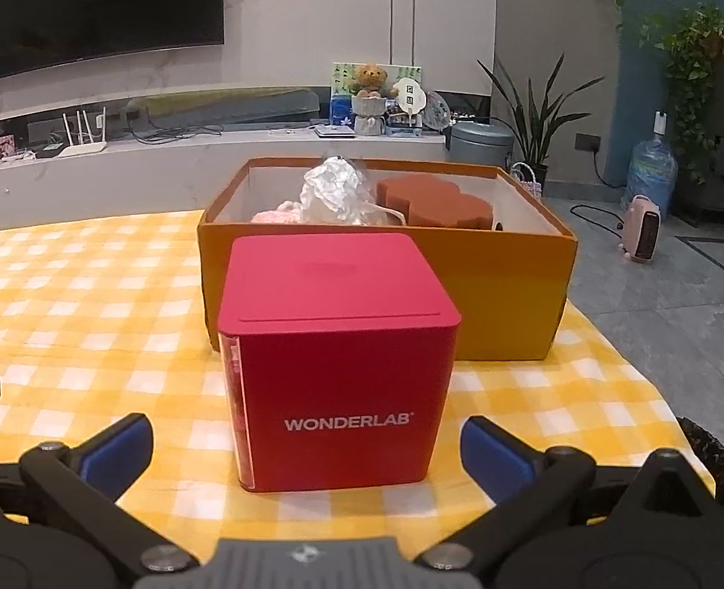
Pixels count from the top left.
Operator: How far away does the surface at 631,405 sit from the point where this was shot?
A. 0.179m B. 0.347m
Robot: B
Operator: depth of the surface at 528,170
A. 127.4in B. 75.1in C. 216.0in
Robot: B
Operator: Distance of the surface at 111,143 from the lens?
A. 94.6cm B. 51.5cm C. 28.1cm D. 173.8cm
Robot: D
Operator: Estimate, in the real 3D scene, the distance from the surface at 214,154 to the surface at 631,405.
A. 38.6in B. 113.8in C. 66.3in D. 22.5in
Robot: C
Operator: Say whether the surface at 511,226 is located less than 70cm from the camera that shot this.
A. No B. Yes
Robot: B
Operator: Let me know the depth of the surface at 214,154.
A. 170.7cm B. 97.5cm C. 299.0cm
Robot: A
